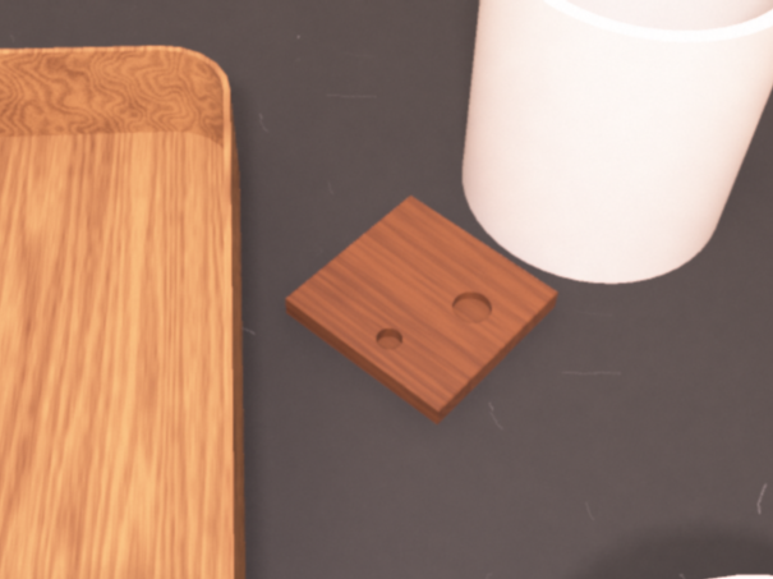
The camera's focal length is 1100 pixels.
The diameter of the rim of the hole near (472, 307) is 0.013 metres.
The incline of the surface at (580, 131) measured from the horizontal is 90°.
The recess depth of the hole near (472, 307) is 0.004 metres.
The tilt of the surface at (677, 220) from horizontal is 89°.
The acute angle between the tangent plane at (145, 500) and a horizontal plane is 0°.
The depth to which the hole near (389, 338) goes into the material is 0.004 metres.
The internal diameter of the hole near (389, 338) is 0.008 metres.
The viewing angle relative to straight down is 38°.
